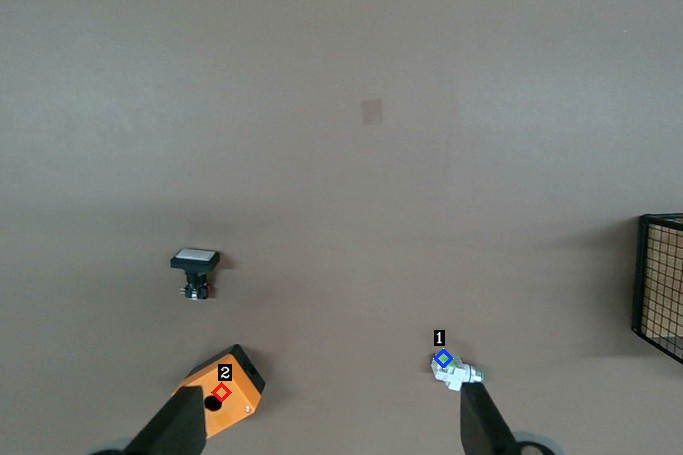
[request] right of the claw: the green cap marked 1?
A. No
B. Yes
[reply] B
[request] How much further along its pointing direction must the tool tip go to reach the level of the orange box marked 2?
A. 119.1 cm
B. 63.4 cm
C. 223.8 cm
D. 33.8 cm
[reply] D
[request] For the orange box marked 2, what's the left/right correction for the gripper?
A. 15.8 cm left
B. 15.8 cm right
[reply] A
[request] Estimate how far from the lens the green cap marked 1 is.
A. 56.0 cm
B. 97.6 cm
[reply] A
